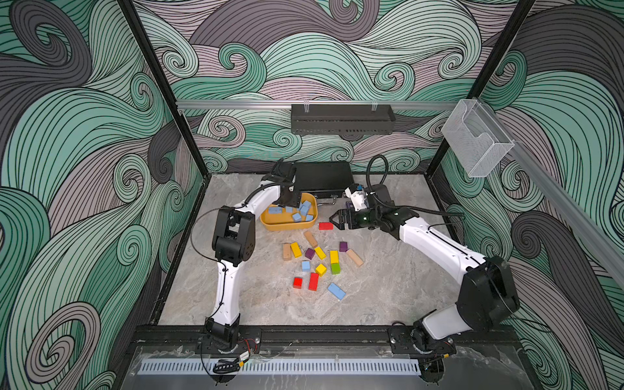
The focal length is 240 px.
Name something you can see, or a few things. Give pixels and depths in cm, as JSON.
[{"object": "red cube", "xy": [297, 282], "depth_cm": 86.7}, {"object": "yellow cube", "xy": [321, 269], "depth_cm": 88.4}, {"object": "yellow block", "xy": [319, 252], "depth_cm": 94.2}, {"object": "purple cube", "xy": [310, 253], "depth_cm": 93.1}, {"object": "red long block", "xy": [313, 277], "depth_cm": 88.6}, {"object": "green cube", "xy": [336, 269], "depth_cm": 90.8}]
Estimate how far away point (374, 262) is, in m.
0.926
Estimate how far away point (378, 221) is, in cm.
64.6
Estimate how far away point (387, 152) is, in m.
1.194
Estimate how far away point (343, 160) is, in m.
1.224
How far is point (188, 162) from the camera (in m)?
1.112
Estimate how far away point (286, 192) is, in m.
0.799
